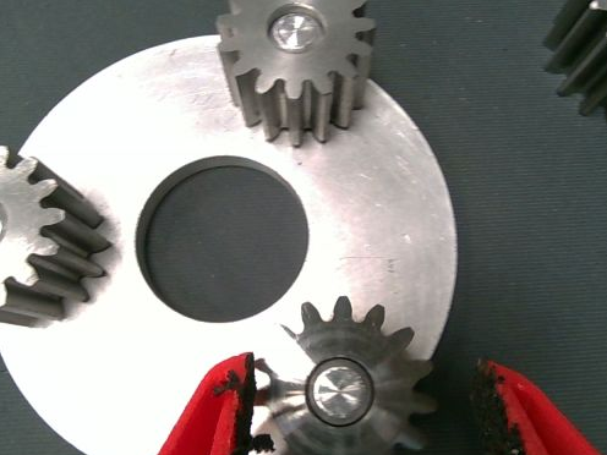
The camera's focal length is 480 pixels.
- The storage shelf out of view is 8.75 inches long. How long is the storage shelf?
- The storage shelf is 8.75 inches long.
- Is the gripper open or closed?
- It is open.
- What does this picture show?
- Metal gears sit on and around a round metal plate with a hole in it on a dark surface, with red and black gripper fingers at the bottom edge.
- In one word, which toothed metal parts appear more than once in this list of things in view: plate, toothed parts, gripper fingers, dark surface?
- Gears
- Estimate how far from the lens the spot at pixel x=343, y=394 is.
- Approximately 9.3 cm.
